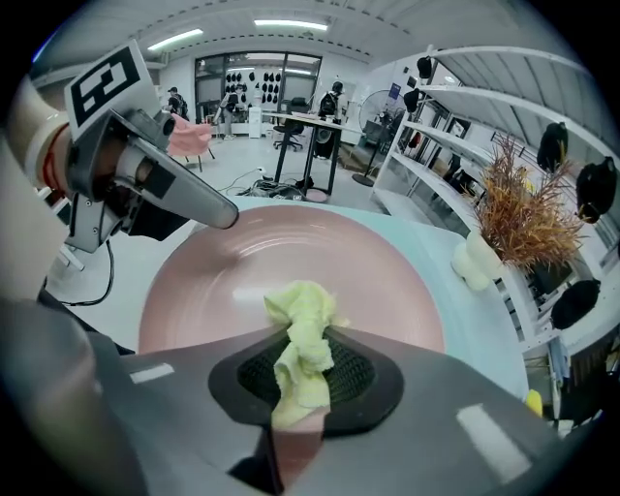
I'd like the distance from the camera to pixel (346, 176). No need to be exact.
218 centimeters
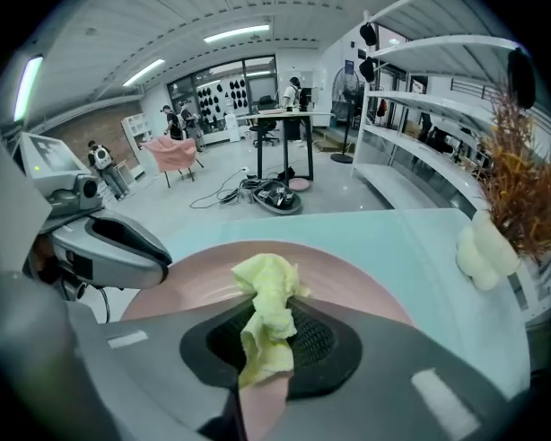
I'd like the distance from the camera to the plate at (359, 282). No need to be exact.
9 centimeters
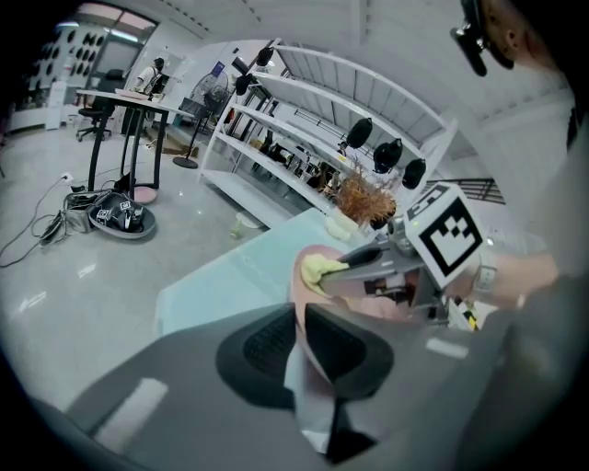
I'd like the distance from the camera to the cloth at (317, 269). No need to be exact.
17 centimeters
